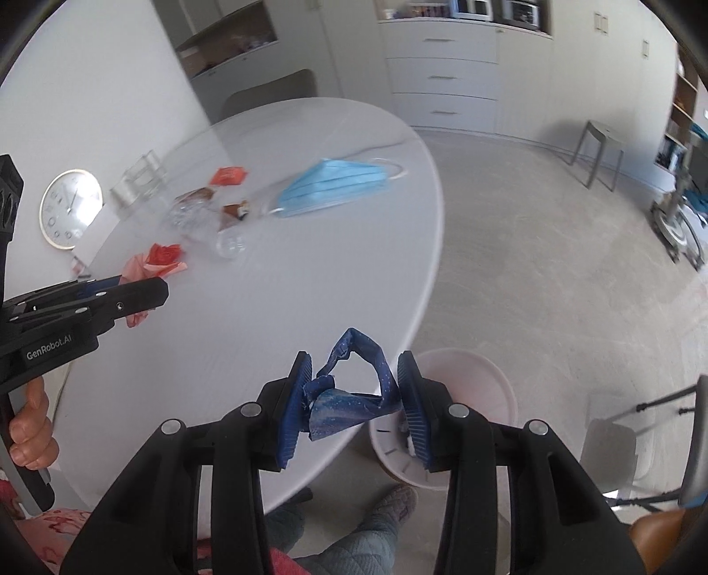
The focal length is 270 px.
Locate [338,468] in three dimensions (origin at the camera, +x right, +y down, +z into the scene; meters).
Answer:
(-0.052, 0.625, 0.820)

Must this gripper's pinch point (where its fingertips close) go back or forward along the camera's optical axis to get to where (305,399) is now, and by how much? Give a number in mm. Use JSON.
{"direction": "back", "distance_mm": 31}

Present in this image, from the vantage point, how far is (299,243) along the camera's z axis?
0.35 metres

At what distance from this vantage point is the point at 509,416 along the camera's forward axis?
377 mm

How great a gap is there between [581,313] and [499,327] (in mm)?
447

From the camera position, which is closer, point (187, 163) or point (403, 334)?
point (403, 334)

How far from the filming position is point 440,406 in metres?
0.08

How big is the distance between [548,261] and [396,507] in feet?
4.05

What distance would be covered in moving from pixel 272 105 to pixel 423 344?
104.9cm

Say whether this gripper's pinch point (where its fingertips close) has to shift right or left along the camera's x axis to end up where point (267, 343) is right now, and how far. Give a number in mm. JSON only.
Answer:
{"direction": "left", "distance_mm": 94}

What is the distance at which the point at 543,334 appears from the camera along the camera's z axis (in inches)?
35.78

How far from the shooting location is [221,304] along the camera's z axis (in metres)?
0.33

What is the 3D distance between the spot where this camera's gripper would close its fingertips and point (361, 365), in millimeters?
128

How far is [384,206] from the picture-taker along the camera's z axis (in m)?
0.36

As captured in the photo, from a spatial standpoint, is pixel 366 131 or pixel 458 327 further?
pixel 458 327

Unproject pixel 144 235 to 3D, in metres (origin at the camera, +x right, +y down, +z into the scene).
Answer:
(-0.495, -0.132, 0.499)

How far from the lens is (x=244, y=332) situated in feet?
0.98

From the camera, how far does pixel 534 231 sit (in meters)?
1.17

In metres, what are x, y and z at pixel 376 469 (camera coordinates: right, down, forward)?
(0.082, 0.614, 0.797)

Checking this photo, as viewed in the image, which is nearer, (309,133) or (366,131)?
(366,131)

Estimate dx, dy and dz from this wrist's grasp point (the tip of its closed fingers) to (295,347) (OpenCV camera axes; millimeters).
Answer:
(-61, 22, 147)

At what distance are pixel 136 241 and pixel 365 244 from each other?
56.4cm

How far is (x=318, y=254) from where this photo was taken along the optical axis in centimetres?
33.6

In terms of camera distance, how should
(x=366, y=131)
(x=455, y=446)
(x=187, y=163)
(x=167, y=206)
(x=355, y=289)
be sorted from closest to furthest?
(x=455, y=446), (x=355, y=289), (x=366, y=131), (x=167, y=206), (x=187, y=163)

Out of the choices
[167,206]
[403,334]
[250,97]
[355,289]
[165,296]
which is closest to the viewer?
[165,296]

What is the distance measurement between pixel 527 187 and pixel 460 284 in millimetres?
895

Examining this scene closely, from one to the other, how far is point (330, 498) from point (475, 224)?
138.8 centimetres
